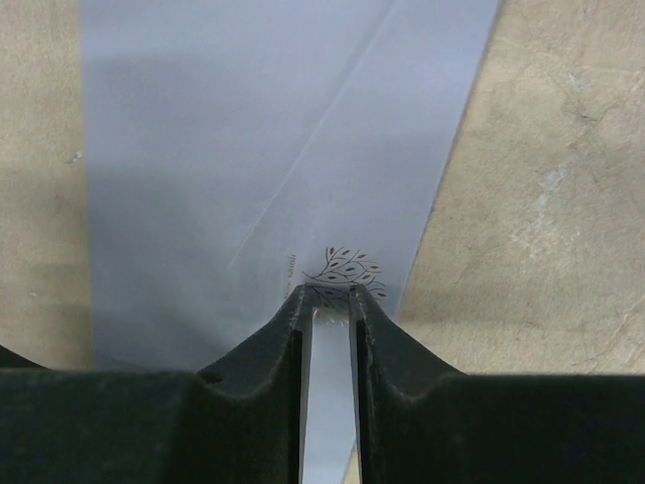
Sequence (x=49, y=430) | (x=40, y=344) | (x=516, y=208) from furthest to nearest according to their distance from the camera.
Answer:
(x=40, y=344) > (x=516, y=208) > (x=49, y=430)

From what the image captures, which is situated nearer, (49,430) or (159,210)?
(49,430)

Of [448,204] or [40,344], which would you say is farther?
[40,344]

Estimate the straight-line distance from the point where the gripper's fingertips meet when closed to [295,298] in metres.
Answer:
0.016

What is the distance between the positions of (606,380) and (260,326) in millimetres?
137

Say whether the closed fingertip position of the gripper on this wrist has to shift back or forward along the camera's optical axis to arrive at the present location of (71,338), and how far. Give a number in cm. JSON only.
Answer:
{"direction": "forward", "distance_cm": 2.9}

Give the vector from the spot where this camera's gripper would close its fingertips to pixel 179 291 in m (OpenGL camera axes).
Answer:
(-0.054, 0.010, -0.012)

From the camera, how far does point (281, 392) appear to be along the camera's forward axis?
7.5 centimetres

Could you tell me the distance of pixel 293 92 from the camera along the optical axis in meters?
0.128

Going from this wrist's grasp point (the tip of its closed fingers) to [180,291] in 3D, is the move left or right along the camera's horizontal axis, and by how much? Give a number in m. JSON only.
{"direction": "left", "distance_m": 0.053}

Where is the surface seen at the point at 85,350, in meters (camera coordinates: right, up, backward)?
(-0.096, -0.044, -0.178)

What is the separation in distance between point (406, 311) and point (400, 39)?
87mm

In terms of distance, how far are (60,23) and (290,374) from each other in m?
0.121

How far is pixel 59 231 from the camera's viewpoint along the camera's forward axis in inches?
6.20

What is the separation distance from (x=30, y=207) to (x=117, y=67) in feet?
0.203

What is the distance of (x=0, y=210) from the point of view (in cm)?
15.7

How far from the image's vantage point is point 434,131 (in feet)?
0.417

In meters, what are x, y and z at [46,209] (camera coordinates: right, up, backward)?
(-0.096, 0.011, -0.155)

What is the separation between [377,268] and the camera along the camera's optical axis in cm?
14.6

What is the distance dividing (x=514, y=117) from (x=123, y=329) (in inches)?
6.15

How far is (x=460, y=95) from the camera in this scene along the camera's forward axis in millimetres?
122

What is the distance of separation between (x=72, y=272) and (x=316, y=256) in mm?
93

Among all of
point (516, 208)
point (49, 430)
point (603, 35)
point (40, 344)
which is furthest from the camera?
point (40, 344)

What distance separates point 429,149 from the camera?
12.9 cm

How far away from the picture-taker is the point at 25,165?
0.489ft

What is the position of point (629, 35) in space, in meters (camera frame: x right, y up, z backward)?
(0.080, 0.054, -0.112)
